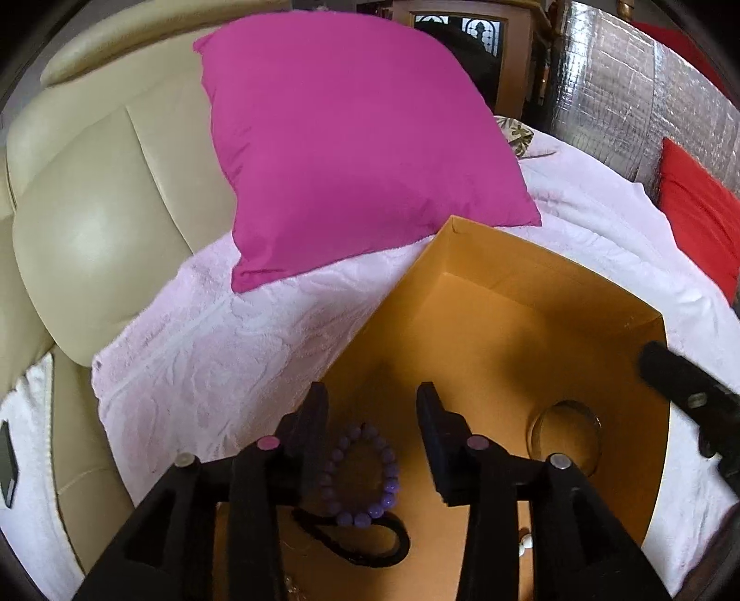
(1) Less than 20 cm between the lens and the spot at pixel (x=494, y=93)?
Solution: No
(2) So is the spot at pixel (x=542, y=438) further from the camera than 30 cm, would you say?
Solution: No
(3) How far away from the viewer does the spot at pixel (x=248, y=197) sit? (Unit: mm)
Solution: About 209 mm
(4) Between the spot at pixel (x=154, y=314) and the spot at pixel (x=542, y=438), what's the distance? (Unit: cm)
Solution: About 35.6 cm
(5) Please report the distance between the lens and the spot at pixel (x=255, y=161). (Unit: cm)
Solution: About 19.6 cm
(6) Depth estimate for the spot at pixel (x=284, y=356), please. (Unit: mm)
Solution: About 207 mm
